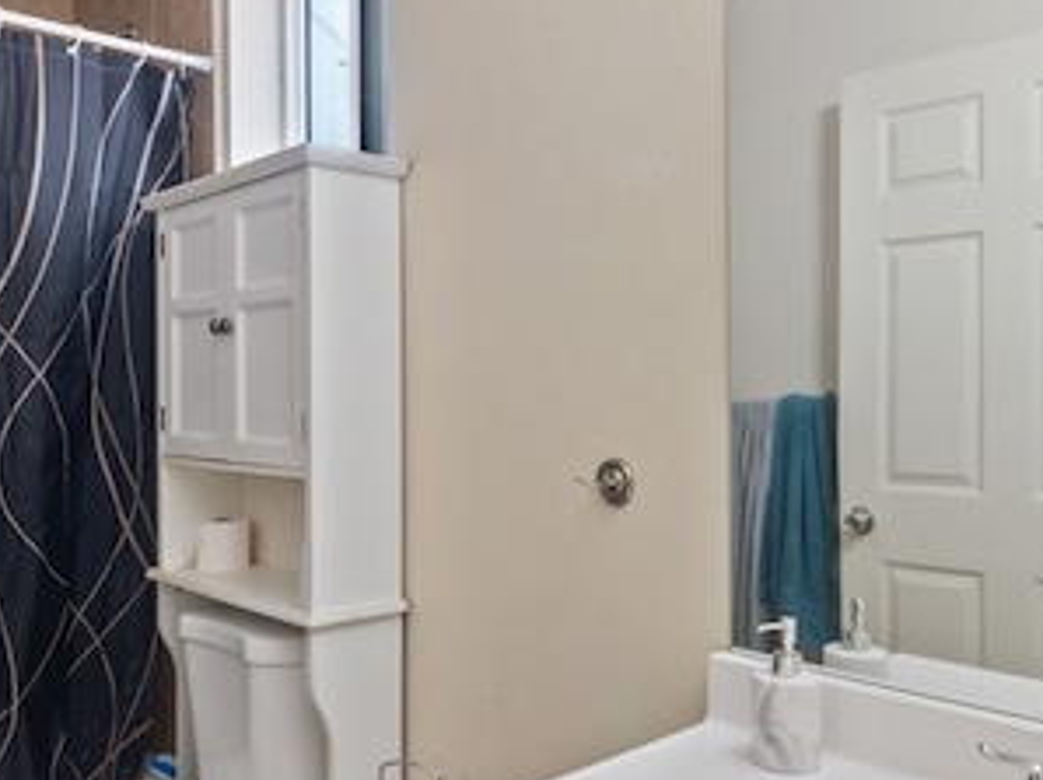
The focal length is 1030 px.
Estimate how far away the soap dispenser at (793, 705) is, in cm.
117.3
